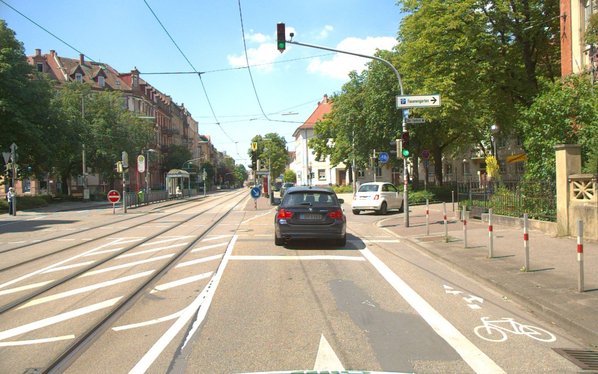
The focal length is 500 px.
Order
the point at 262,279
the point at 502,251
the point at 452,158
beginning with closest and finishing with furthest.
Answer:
the point at 262,279, the point at 502,251, the point at 452,158

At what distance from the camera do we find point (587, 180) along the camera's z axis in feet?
36.9

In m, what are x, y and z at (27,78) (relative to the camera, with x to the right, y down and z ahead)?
(-21.10, -7.66, 38.38)

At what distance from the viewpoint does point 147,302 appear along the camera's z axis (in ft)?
21.1

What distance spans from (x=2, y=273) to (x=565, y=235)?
1178cm

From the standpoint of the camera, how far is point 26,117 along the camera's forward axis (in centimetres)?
3889

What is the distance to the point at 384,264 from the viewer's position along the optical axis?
9690 millimetres

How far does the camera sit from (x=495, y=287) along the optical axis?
757 cm

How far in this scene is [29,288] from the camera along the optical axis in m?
7.53

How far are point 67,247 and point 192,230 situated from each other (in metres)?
4.58

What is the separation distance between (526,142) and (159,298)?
11.1 m

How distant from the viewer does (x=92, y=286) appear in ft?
24.3

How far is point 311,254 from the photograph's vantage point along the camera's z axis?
10782mm

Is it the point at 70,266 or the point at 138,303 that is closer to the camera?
the point at 138,303

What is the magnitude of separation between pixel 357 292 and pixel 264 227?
1042 cm

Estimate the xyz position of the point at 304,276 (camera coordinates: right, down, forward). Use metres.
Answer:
(0.01, 1.46, 8.28)

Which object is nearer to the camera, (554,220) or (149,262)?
(149,262)

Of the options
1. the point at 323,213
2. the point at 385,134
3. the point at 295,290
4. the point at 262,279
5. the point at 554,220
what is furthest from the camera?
the point at 385,134

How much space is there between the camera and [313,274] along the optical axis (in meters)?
8.48

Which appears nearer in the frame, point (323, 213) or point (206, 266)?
point (206, 266)

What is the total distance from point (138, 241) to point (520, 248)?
9.64 metres

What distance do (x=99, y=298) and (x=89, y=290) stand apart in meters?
0.49

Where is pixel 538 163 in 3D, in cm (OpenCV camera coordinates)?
(631, -53, 1351)
